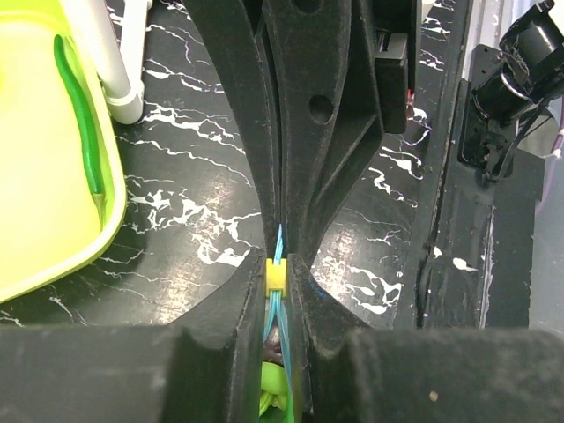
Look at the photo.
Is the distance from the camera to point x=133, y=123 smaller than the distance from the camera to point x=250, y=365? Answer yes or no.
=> No
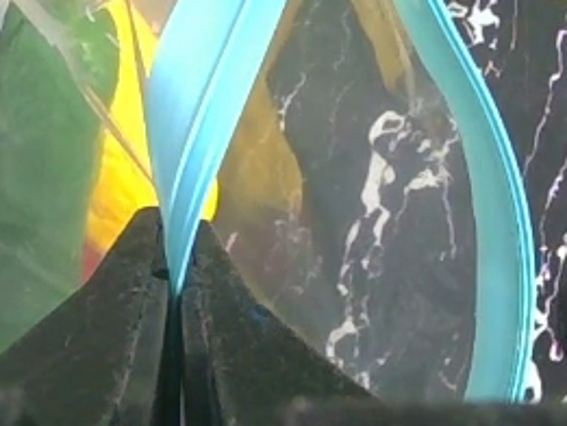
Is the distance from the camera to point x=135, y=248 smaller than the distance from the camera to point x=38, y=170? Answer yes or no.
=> Yes
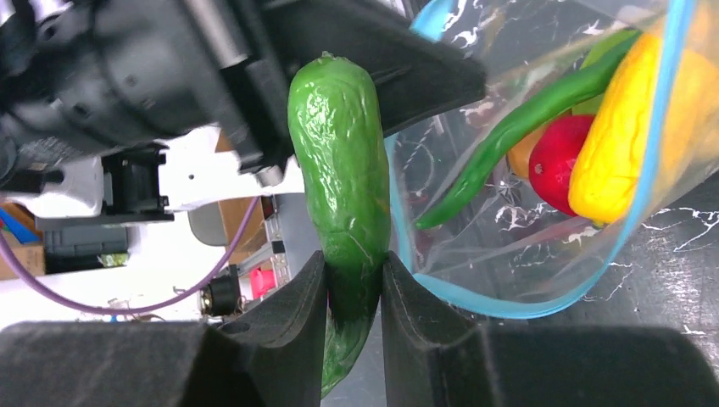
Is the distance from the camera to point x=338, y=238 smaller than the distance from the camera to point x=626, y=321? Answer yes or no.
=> Yes
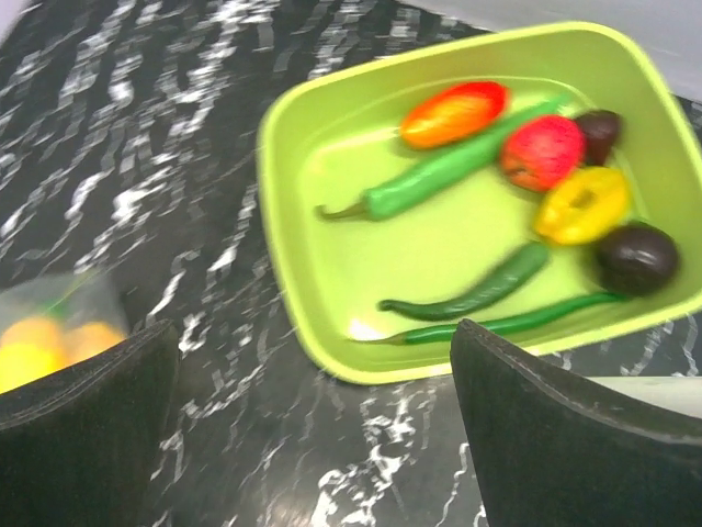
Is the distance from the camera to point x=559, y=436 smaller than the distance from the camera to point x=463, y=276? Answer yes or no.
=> Yes
